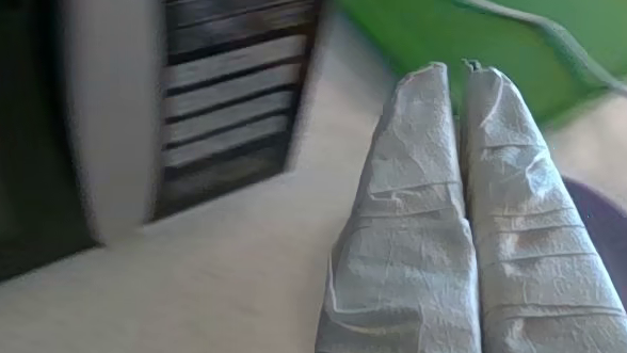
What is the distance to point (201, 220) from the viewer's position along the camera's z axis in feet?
1.43

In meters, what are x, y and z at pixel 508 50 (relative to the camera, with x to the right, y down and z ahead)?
(0.186, -0.120, 0.632)

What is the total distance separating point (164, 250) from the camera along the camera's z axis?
0.42 metres

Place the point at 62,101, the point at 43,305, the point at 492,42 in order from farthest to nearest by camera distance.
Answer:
the point at 492,42 → the point at 43,305 → the point at 62,101

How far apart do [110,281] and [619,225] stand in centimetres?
35.6

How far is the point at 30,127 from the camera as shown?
295 millimetres

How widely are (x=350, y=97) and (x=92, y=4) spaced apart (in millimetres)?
322

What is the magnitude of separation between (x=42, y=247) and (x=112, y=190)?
6.9 centimetres

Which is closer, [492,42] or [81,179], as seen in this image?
[81,179]

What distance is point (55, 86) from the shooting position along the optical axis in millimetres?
278

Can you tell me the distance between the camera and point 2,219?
334 millimetres

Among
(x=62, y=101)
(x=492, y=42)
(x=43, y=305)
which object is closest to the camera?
(x=62, y=101)

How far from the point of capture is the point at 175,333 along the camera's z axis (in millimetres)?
390

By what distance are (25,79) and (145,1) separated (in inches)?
2.29

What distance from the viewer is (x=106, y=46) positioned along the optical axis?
0.840 feet

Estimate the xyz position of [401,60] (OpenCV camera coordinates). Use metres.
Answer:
(0.077, -0.100, 0.582)

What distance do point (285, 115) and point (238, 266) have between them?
0.319ft

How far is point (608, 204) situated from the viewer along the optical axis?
0.50 metres

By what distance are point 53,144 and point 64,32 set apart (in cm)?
7.2

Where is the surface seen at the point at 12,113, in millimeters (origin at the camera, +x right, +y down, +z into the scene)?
(-118, -25, 283)

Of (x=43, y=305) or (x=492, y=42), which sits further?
(x=492, y=42)

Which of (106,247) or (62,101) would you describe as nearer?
(62,101)

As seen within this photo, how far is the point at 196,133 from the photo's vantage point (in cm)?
35.0
